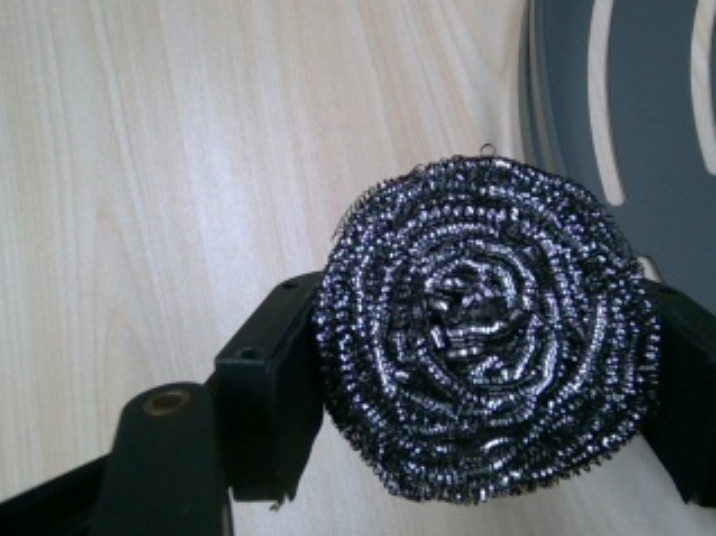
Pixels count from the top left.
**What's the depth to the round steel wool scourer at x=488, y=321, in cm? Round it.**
around 7 cm

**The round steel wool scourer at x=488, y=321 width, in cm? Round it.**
around 5 cm

